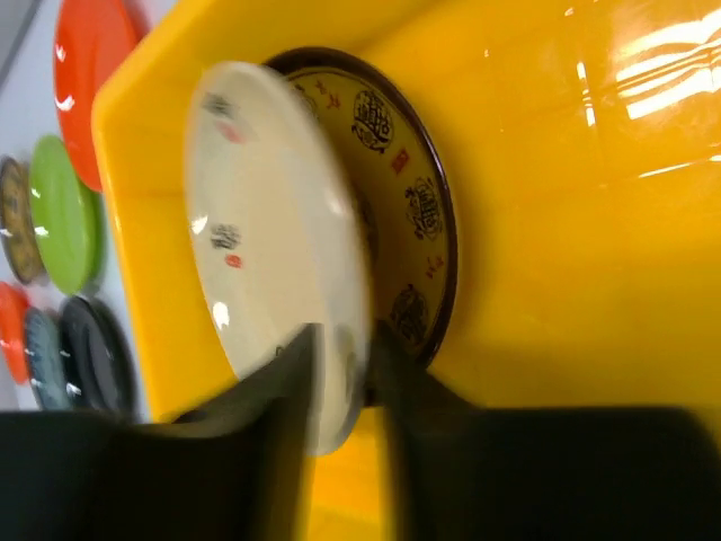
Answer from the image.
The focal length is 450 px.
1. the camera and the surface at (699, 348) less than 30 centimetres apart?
yes
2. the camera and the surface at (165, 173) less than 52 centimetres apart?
yes
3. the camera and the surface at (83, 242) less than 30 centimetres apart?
no
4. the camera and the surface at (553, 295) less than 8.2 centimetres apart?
no
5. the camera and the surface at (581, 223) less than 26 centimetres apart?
yes
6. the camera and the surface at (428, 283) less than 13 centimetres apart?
no
